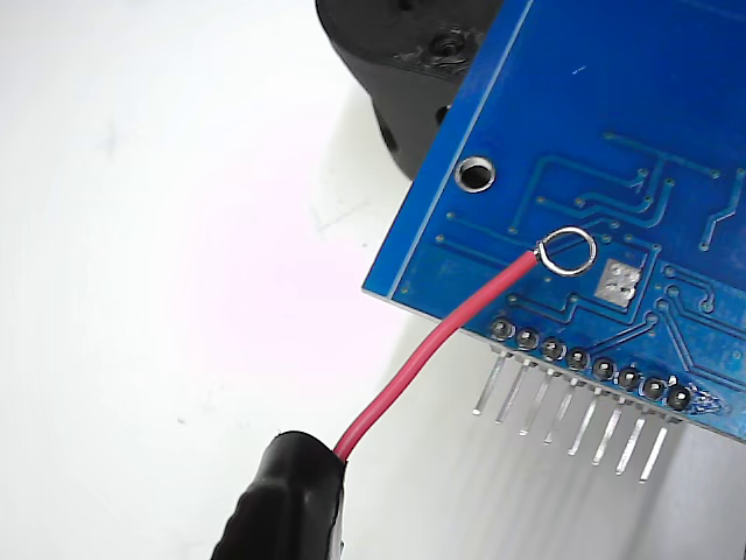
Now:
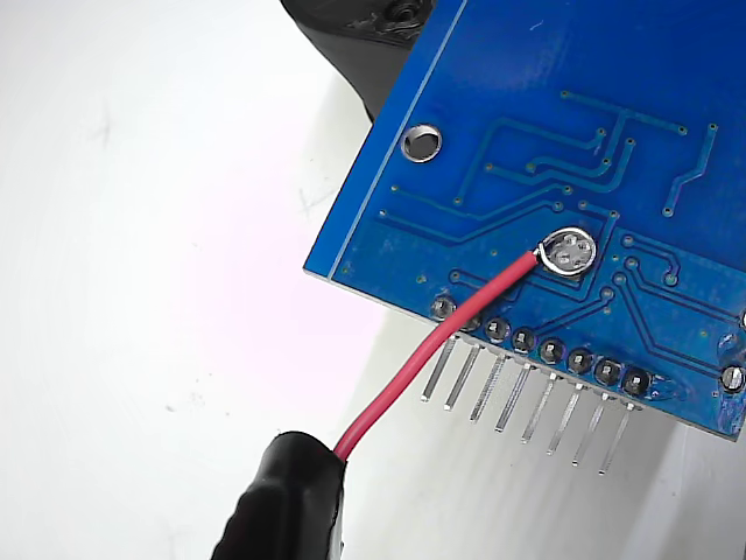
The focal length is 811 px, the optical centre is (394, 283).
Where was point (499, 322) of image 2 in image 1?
[556, 342]
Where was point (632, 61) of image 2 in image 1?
[669, 108]
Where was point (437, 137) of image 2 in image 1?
[489, 169]
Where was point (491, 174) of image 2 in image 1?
[542, 206]
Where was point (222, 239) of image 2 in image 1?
[228, 259]
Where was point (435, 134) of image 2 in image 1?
[486, 166]
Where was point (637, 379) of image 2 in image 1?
[681, 395]
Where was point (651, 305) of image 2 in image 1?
[690, 329]
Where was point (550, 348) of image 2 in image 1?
[604, 366]
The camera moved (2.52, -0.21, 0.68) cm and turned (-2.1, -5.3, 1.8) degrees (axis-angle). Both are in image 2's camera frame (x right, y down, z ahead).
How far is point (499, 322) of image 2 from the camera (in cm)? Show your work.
In image 1: (556, 342)
Lens distortion: small
With the camera's turn undone = (556, 342) rotated by (2.1, 5.3, -1.8) degrees = (637, 307)
Disparity in x = 637 − 499 = 138 px
Pixels from centre = 637 − 394 = 243 px
Depth = (focal length × move right − pixels from centre × move ahead) / disparity = (811 × 2.52 − 243 × 0.68) / 138 = (2043.72 − 165.24) / 138 = 1878.48 / 138 = 13.6 cm
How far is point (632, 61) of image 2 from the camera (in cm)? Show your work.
In image 1: (669, 108)
Lens distortion: too large to triangulate
Depth ≈ 14.2 cm
